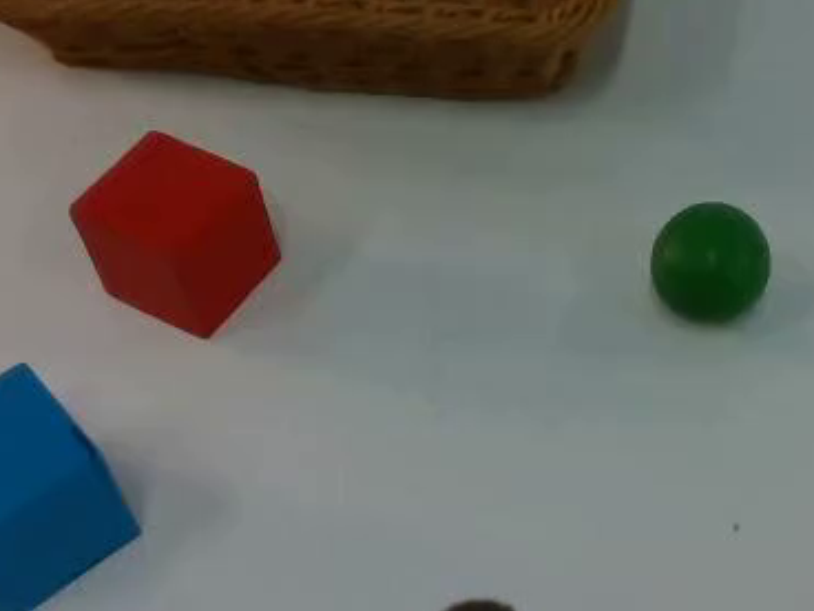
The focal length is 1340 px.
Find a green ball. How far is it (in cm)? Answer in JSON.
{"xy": [711, 260], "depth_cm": 48.4}
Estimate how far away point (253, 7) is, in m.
0.538
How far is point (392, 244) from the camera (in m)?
0.541
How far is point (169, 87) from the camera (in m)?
0.606
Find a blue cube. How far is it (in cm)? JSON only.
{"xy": [12, 485], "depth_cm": 41.0}
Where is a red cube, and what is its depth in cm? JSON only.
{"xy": [178, 231], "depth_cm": 47.7}
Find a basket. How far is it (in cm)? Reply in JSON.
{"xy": [273, 52], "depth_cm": 58.0}
